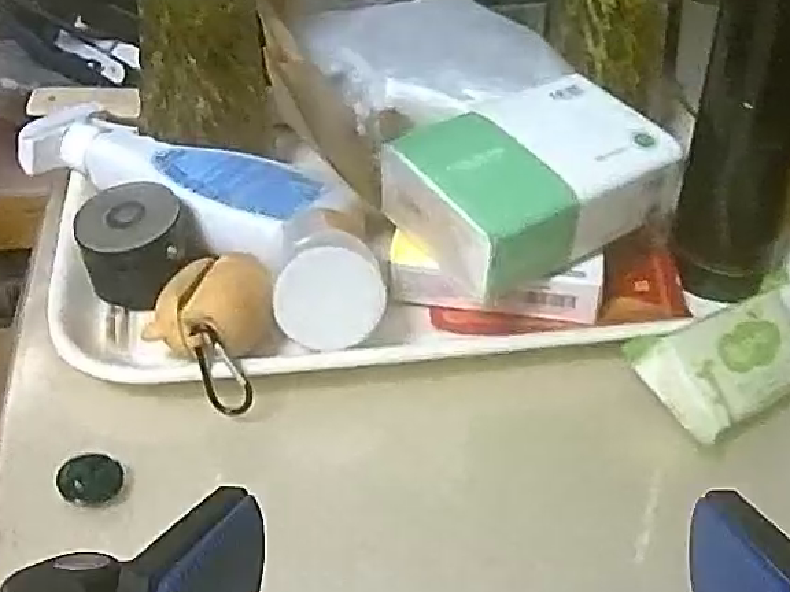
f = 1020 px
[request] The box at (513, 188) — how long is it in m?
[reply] 0.145 meters
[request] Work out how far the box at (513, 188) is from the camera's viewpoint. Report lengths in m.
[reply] 0.490 meters
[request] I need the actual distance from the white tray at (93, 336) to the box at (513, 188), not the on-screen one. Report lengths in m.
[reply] 0.224 meters
